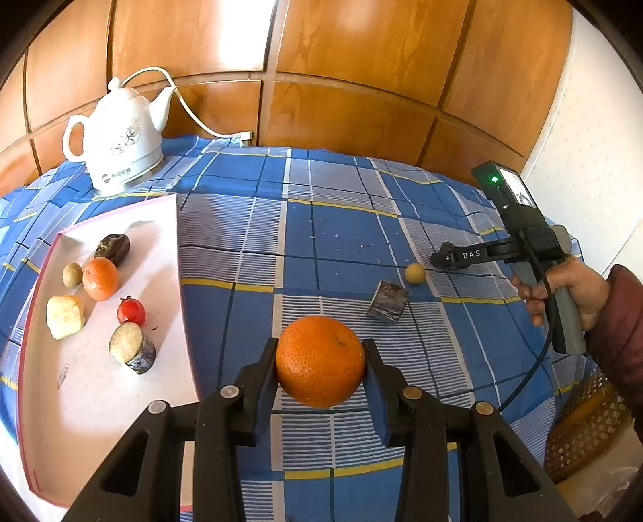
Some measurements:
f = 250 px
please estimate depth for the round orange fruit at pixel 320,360 Roughly 9.1 cm.
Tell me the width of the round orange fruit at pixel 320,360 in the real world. Roughly 3.7 cm.
